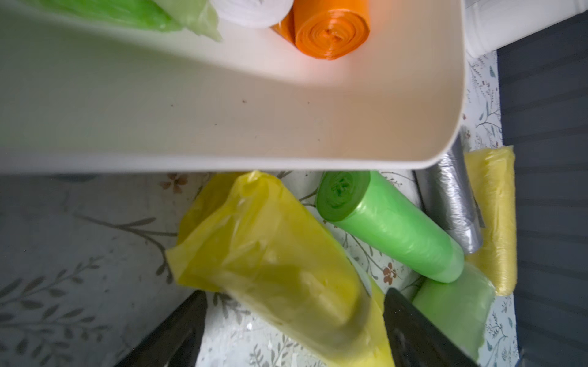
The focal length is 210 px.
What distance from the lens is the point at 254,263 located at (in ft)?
0.223

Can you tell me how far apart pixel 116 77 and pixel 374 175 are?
0.125m

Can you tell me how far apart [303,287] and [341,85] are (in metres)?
0.121

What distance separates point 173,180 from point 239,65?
0.066m

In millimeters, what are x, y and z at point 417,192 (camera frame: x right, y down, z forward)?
(126, 9, 210)

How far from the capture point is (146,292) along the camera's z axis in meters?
0.089

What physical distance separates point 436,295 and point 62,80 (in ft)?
0.851

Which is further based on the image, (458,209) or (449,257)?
(458,209)

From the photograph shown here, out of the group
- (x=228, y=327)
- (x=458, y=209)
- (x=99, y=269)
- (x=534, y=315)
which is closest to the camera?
(x=99, y=269)

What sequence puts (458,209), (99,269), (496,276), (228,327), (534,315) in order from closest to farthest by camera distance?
(99,269) < (228,327) < (458,209) < (496,276) < (534,315)

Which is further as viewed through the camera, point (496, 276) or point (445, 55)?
point (496, 276)

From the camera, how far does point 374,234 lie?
12.3 centimetres

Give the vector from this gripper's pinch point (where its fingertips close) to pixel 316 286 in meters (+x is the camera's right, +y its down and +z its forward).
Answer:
(0.009, -0.013, -0.016)

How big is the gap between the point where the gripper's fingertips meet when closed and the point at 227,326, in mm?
40

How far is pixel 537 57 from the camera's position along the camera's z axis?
37.0 cm

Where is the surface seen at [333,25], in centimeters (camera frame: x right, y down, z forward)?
(2.2, -8.2, 11.4)

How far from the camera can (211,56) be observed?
0.340 ft

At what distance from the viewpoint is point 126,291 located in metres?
0.085

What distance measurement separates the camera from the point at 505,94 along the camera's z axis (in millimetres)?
406

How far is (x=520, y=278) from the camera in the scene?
402 millimetres

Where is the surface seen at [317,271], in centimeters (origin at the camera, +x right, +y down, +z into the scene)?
(0.9, 3.2, 8.1)

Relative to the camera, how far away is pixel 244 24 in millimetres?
111

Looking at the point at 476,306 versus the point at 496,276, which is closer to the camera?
the point at 476,306

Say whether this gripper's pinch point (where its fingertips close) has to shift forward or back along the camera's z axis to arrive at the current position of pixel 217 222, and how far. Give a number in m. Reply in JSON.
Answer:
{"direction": "back", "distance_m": 0.032}

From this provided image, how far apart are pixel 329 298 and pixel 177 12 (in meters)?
0.112

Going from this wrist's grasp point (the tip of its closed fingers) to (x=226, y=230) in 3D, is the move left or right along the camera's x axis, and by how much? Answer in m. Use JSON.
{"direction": "left", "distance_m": 0.021}

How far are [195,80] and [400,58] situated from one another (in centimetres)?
10.6
